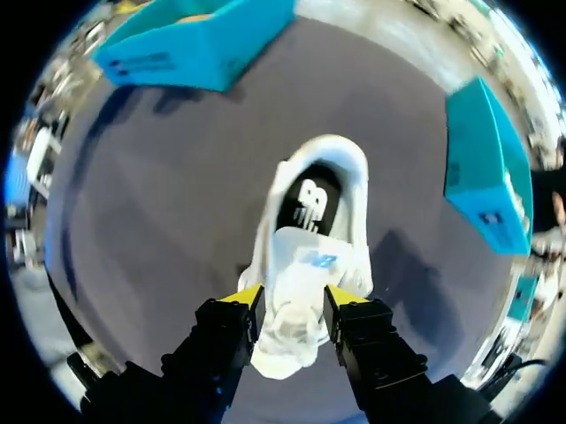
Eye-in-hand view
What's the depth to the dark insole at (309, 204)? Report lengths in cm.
around 19.5 cm
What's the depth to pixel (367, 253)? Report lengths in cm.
around 14.7 cm
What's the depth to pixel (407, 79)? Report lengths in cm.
around 27.3 cm
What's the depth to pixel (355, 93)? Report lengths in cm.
around 25.2 cm
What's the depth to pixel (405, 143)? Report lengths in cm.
around 25.9 cm
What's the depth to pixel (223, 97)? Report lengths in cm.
around 22.7 cm
